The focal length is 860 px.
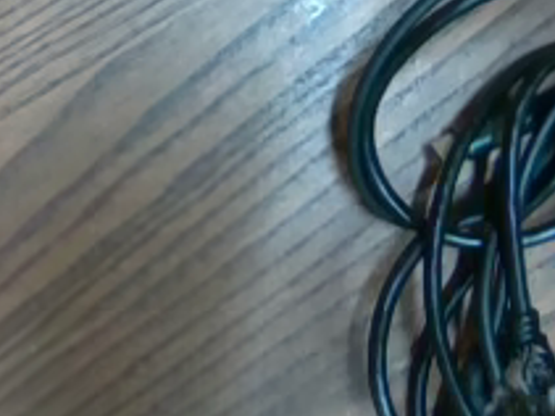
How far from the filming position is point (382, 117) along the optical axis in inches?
10.31

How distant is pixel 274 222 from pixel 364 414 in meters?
0.061

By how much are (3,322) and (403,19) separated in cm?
15.1

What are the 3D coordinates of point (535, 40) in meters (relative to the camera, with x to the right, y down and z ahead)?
(0.073, -0.049, 0.263)

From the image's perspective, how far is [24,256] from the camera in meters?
0.260

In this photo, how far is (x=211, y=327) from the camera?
264 millimetres

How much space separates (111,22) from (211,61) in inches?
1.30

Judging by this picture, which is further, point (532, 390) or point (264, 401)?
point (264, 401)

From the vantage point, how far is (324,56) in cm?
25.9

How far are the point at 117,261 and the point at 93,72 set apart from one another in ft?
0.192

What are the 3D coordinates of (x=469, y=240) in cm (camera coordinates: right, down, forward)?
(5.2, 0.8, 25.8)

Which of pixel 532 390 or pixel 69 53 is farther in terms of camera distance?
pixel 69 53

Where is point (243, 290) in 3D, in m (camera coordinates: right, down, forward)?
(-0.011, 0.024, 0.264)

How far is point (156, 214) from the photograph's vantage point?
0.261 meters

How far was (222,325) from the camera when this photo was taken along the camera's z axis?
10.41 inches

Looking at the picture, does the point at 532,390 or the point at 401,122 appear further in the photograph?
the point at 401,122

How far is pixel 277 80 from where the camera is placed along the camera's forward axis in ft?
0.851

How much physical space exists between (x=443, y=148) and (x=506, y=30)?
3.9cm

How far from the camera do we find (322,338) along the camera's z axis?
266 millimetres

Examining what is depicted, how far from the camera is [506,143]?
0.250 meters

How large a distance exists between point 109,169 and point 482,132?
0.354 ft
